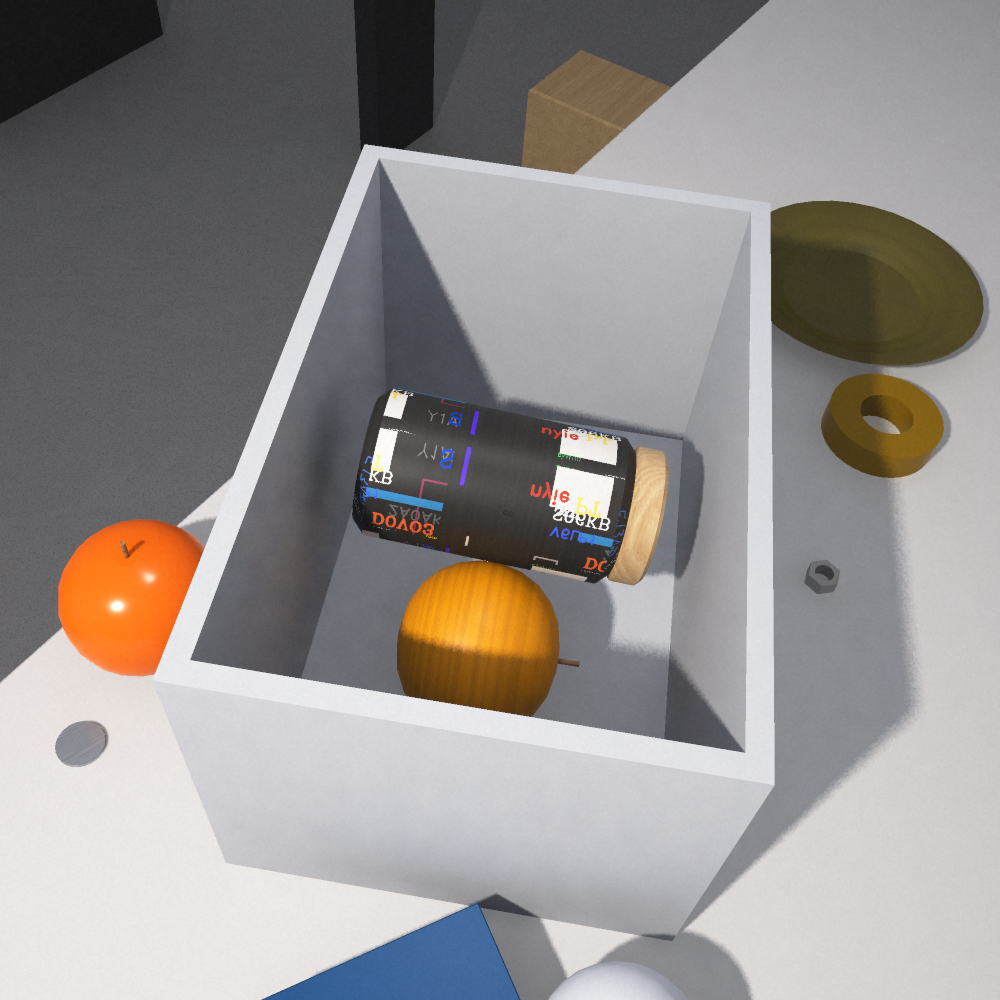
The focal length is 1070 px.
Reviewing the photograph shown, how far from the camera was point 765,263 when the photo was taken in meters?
0.492

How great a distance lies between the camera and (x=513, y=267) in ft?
1.846

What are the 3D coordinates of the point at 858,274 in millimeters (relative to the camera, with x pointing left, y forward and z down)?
(-250, 750, -157)

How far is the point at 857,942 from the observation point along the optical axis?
1.558ft

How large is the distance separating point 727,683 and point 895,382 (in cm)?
34.9

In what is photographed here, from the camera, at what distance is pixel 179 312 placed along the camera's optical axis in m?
1.863

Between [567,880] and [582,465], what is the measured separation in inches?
6.81

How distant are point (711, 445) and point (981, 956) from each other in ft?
0.845

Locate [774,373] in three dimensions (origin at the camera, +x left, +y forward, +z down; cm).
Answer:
(-17.6, 69.0, -8.1)

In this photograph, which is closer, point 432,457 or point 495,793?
point 495,793

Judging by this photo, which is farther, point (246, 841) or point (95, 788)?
point (95, 788)

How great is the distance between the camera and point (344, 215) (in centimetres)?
49.4

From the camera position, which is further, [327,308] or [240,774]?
[327,308]

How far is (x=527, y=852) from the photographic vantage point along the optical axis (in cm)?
41.3

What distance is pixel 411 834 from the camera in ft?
1.367

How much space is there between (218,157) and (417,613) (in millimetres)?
1886

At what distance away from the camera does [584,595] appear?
22.60 inches
